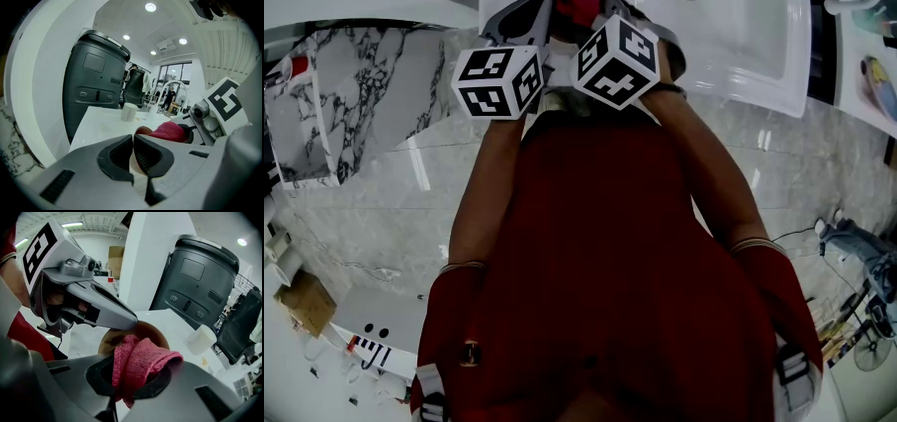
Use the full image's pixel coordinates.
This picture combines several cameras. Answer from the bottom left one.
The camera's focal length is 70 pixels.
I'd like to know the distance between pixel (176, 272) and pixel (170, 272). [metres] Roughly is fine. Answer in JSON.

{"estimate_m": 0.06}

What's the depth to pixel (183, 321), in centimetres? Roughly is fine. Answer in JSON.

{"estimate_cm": 30}

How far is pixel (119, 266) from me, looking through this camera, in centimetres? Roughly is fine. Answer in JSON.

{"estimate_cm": 116}

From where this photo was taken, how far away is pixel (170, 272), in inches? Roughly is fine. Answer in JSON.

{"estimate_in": 17}

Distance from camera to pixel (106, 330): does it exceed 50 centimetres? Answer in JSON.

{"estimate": false}

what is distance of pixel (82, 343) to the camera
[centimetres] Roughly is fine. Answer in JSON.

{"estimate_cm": 16}

